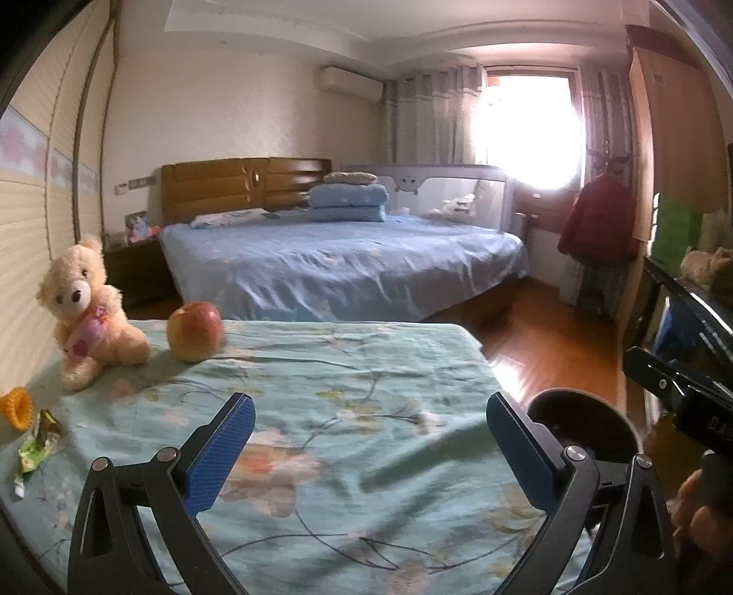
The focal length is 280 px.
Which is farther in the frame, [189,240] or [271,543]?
[189,240]

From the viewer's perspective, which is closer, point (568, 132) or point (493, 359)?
point (493, 359)

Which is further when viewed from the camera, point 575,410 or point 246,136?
point 246,136

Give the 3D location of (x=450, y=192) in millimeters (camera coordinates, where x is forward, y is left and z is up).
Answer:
(1961, -601, 932)

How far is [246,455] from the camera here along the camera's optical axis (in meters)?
0.228

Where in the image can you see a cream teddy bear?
(86, 311)

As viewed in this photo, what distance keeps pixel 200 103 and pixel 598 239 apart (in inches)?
132.46

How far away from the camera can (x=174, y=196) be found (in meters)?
1.718

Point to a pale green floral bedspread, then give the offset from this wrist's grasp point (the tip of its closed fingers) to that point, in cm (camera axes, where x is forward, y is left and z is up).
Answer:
[348, 389], offset (20.1, 2.7, -5.6)

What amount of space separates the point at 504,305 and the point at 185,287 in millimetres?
1679

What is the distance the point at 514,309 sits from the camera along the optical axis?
5.941 ft

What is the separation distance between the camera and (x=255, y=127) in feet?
6.729

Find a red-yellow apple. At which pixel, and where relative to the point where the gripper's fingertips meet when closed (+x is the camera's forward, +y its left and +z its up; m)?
(194, 330), offset (0.203, 0.241, 0.013)

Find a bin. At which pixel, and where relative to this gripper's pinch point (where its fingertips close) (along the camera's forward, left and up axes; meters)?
(582, 424), offset (0.204, -0.338, -0.141)

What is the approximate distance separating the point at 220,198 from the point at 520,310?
252.6 cm

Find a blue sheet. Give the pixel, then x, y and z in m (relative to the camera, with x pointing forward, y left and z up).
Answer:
(339, 265), at (0.694, 0.080, 0.122)

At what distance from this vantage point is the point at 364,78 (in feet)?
7.884

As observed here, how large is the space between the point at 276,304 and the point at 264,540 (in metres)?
0.459

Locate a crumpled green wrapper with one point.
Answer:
(35, 451)

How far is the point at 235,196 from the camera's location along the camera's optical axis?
2101 millimetres

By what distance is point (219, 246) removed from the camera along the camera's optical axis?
0.862 metres

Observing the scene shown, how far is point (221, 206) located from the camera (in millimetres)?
2036

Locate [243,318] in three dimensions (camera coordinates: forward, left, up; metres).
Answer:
(0.507, 0.247, -0.008)
